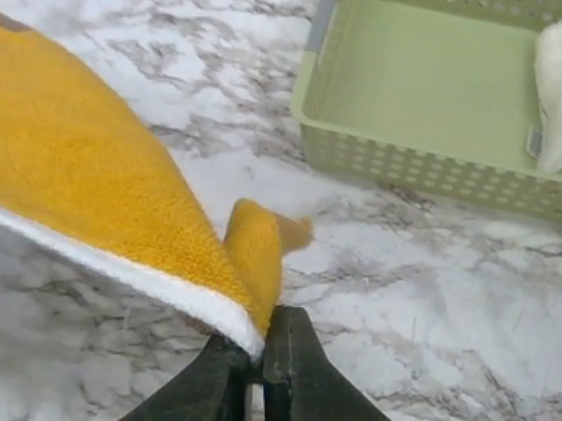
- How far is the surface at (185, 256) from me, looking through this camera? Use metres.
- 0.129 metres, roughly.
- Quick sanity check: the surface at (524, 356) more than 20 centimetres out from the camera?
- Yes.
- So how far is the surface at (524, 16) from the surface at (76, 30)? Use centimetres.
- It's about 41.9 centimetres.
